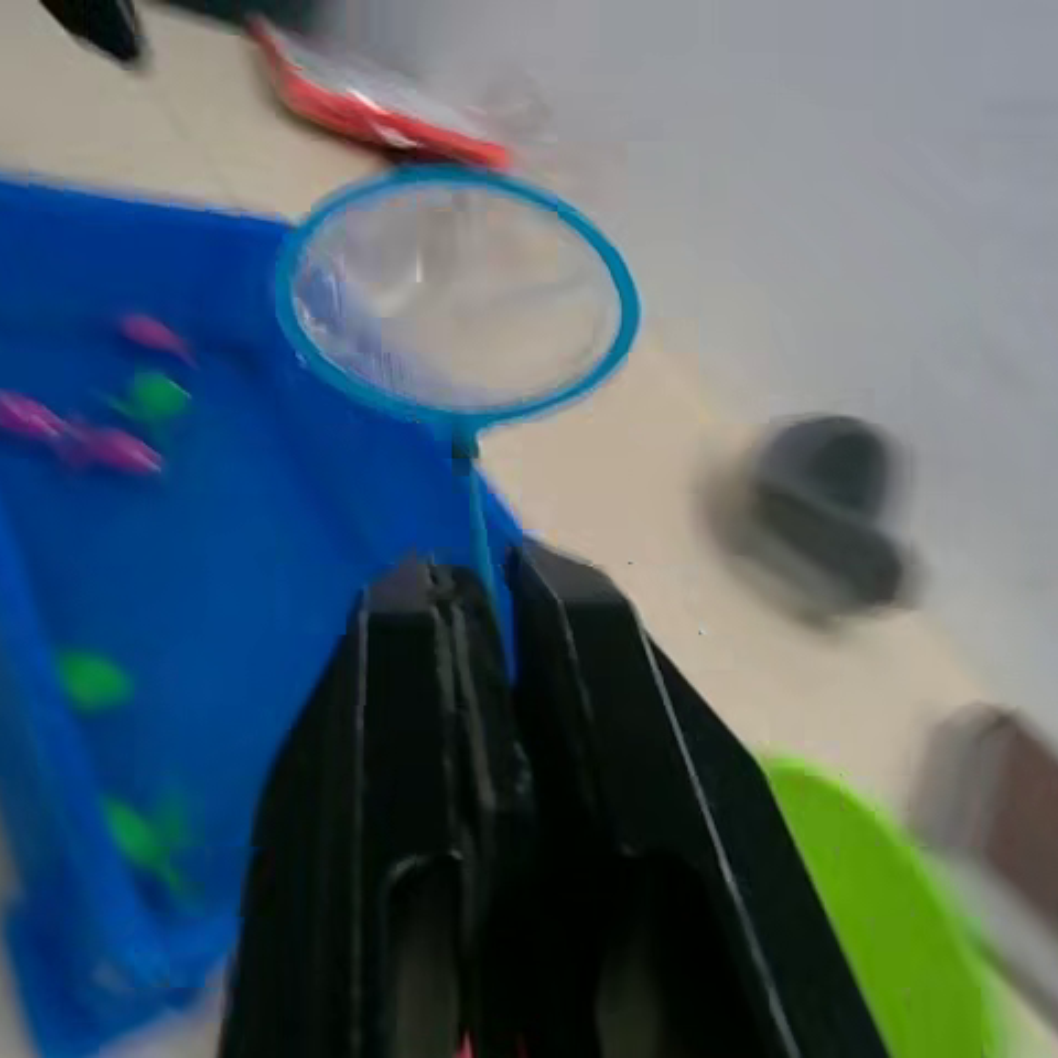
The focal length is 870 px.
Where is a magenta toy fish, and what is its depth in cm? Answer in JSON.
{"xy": [12, 413], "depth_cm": 31.1}
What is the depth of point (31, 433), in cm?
31.1
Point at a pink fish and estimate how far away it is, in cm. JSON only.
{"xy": [139, 329], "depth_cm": 37.6}
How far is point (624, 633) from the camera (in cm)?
7.0
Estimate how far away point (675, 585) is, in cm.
49.9
